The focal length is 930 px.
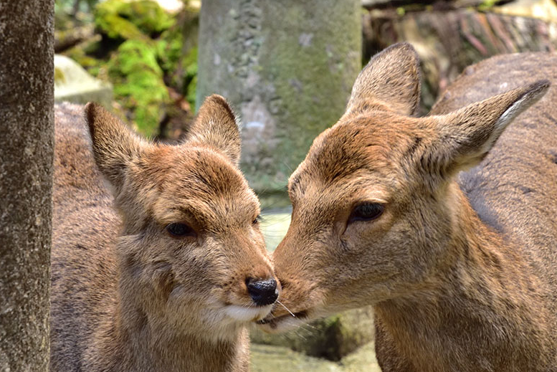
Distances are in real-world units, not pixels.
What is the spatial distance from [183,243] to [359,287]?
2.67 feet

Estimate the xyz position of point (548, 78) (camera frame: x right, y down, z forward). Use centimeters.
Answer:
(177, -71, 616)

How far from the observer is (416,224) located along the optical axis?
13.9 ft

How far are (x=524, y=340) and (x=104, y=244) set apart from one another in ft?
7.56

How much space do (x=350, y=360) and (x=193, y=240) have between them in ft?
10.9

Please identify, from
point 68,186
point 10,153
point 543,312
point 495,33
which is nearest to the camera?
point 10,153

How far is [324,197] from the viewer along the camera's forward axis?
13.7 ft

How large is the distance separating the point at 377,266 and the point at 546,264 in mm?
1180

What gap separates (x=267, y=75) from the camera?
316 inches

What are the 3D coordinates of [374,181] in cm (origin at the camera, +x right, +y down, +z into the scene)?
(42, -2, 414)

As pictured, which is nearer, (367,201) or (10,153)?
(10,153)

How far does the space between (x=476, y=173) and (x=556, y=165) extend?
1.77 ft

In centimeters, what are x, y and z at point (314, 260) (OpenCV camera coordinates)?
(16, 33, 415)

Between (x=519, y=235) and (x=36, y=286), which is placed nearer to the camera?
(x=36, y=286)

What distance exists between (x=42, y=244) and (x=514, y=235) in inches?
104

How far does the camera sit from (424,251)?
4.25 meters

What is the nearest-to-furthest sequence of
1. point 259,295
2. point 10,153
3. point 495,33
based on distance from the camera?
point 10,153, point 259,295, point 495,33

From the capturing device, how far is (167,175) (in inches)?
169

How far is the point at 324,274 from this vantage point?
13.6ft

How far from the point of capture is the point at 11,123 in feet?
9.73

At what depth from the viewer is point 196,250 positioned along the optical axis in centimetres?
412

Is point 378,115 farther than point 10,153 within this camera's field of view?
Yes

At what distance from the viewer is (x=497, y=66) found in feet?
21.0
